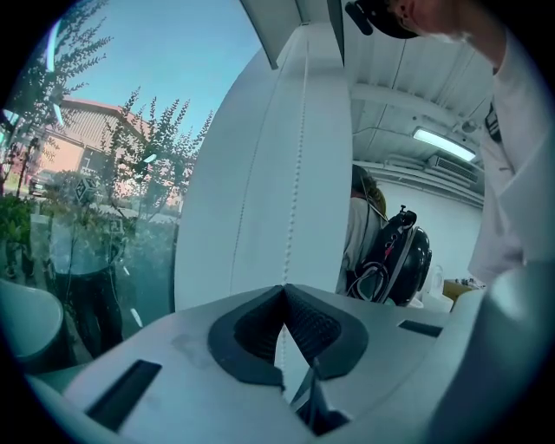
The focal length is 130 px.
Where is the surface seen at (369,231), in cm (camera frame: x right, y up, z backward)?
(37.6, -3.6, -48.7)

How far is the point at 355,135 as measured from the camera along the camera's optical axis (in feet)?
6.00

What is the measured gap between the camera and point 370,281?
44.0cm

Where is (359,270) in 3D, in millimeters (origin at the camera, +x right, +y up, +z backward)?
(334, -200, -485)

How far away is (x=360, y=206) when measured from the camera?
0.51m

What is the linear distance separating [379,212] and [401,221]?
103mm

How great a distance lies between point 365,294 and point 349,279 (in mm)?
96

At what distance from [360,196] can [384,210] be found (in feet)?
0.51

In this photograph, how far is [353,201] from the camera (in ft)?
1.73

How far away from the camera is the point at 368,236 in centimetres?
48.5

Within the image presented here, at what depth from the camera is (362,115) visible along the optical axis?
4.589 ft

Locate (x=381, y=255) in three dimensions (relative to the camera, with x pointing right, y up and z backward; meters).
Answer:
(0.390, -0.127, -0.425)

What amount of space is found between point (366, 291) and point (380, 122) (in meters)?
2.31

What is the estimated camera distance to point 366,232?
488 millimetres

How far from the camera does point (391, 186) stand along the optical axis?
222.8 cm

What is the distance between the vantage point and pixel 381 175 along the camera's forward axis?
211.8 centimetres
